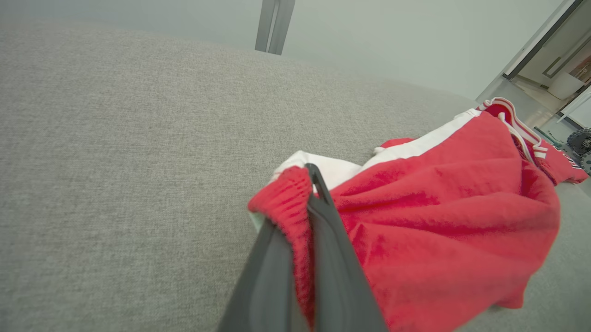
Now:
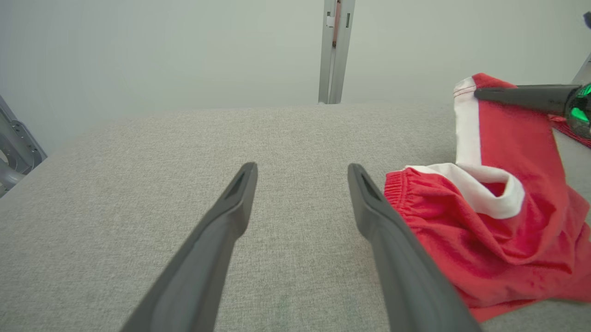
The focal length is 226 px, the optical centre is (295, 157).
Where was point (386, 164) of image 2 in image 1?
[315, 135]
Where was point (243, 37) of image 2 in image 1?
out of view
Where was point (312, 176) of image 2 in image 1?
[212, 138]
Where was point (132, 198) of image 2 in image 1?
out of view
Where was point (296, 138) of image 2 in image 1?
[203, 82]
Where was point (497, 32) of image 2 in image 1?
[443, 20]
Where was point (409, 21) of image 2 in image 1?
out of view
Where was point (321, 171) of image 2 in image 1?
[228, 133]
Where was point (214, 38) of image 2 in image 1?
out of view
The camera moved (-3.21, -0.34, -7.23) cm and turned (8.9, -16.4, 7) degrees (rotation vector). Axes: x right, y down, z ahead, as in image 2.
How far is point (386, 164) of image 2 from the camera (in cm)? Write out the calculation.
In image 1: (315, 135)
Lens distortion: small
Corrected for the turn = (315, 135) rotated by (-8.9, 16.4, -7) degrees = (383, 163)
Disparity in x = 383 - 386 = -3 px, too small to triangulate
Estimated depth ≈ 27.8 cm
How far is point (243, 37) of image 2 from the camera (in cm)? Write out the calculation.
In image 1: out of view, so can't triangulate
Estimated depth ≈ 62.2 cm
